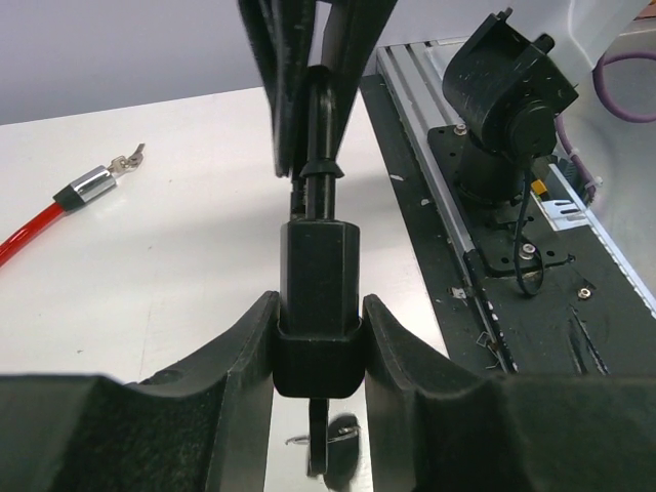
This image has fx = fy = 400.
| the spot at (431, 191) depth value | 42.7 cm |
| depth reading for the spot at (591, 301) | 31.3 cm |
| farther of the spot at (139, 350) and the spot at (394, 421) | the spot at (139, 350) |
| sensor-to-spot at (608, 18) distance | 25.1 cm |
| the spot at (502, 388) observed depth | 3.9 cm |
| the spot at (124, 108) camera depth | 54.1 cm |
